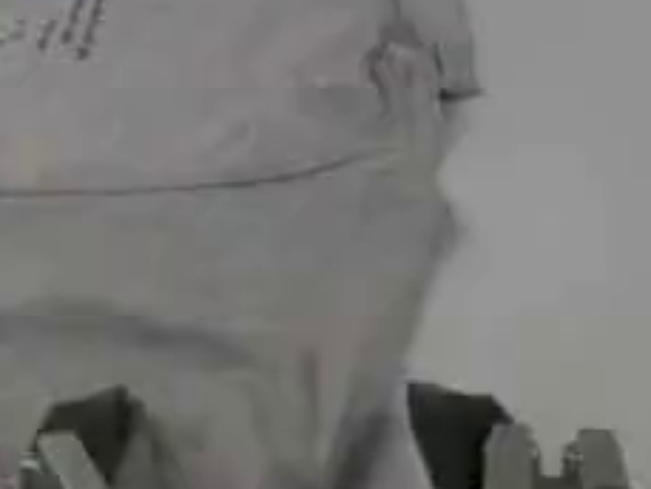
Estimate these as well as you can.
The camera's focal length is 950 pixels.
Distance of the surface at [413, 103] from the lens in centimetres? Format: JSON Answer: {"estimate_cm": 38.6}
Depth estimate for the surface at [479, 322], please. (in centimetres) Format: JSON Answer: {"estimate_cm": 27.4}
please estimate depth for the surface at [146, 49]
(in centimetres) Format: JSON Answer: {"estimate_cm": 42.4}
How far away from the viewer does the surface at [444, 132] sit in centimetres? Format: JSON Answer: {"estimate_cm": 37.5}
